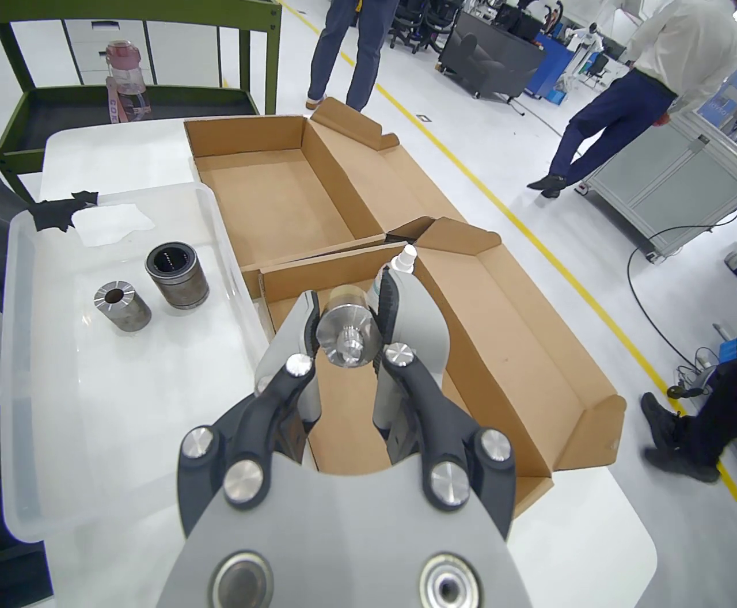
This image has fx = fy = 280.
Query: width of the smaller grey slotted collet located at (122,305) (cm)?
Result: about 3.9 cm
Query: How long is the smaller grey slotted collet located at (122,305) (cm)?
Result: about 6.0 cm
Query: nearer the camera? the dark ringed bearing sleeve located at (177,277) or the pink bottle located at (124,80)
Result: the dark ringed bearing sleeve
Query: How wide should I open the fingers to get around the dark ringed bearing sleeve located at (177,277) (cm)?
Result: about 5.2 cm
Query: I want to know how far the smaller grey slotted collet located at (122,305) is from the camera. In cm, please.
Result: about 27.9 cm
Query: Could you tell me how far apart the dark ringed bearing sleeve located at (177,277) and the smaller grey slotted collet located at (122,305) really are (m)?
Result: about 0.062 m
